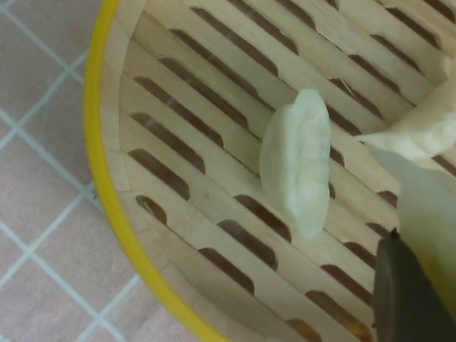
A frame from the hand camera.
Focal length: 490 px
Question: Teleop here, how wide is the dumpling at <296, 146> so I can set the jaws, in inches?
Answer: It measures about 1.2in.

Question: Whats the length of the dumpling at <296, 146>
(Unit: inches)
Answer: Probably 2.1in.

